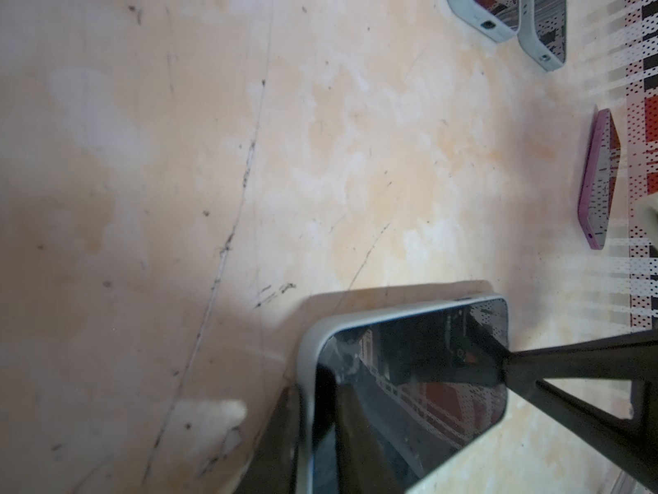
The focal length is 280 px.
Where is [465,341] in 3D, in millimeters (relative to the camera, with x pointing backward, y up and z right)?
(-148, -45, 70)

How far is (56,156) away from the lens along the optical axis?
6.2 centimetres

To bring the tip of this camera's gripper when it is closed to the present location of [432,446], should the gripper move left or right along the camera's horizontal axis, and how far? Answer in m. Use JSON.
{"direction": "right", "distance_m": 0.051}

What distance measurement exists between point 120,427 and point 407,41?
179 mm

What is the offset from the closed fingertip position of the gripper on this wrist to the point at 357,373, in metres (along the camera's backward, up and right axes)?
(-0.008, 0.007, 0.015)

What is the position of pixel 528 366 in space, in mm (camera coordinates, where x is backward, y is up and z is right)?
(-167, -65, 115)

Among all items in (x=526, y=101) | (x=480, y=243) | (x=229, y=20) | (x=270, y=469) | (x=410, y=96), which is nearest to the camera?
(x=270, y=469)

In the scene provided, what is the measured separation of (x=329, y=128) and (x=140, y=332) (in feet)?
0.296

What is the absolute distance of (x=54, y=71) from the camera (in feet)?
0.204

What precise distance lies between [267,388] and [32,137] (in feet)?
0.292

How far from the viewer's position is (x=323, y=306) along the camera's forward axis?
107 millimetres

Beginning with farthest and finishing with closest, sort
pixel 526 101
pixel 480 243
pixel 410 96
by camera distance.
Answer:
pixel 526 101 → pixel 480 243 → pixel 410 96

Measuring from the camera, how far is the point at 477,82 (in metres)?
0.177

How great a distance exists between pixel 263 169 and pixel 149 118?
34 mm

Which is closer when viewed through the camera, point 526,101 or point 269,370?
point 269,370

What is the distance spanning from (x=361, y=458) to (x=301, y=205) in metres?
0.072

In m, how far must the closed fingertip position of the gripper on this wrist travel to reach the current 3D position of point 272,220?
0.060

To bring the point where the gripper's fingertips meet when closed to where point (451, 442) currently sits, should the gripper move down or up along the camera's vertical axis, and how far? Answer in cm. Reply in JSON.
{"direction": "down", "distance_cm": 3.9}

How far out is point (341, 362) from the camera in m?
0.098

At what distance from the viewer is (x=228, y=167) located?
8.6cm

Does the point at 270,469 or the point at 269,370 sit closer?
the point at 270,469

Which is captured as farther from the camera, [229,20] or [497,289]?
[497,289]

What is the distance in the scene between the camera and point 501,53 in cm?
19.8

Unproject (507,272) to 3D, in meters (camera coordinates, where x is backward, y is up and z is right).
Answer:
(-0.199, -0.017, 0.124)

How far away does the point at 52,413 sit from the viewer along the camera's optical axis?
62 mm

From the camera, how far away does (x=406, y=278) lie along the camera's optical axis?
0.137 m
